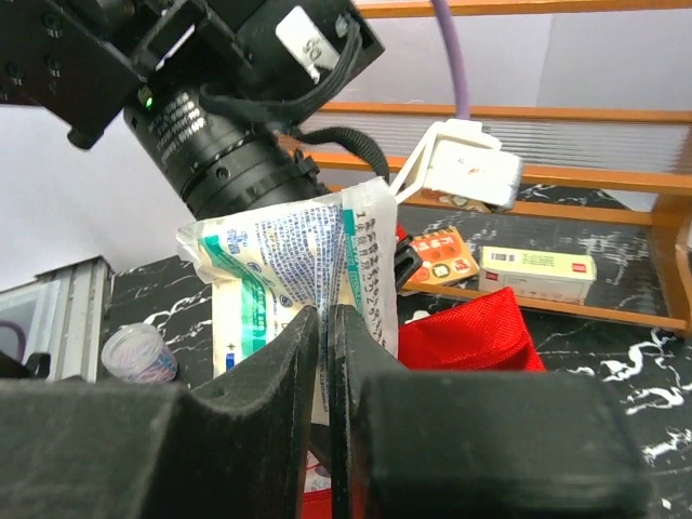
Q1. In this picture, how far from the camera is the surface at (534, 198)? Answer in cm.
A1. 61.5 centimetres

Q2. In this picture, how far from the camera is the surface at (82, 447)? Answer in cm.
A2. 3.0 centimetres

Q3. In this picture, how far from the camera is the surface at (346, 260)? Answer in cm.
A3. 13.8 centimetres

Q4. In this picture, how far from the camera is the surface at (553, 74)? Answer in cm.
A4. 67.3 centimetres

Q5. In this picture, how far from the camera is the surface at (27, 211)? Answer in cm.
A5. 55.2 centimetres

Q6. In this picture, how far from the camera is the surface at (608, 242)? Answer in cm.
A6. 53.6 centimetres

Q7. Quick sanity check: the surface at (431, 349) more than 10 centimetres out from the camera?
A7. Yes

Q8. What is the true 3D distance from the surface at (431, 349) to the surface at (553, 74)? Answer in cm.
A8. 65.3 centimetres

